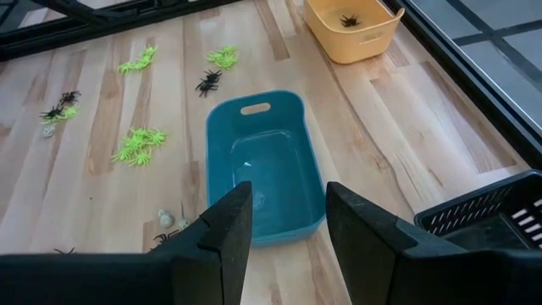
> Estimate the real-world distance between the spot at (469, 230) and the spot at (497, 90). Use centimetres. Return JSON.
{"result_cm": 17.7}
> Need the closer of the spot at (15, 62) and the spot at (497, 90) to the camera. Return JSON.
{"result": "spot at (497, 90)"}
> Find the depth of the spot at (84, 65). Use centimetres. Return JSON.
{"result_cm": 48.3}
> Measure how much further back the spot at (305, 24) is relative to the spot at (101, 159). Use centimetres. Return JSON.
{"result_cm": 10.2}
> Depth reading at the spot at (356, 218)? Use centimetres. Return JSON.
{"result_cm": 7.9}
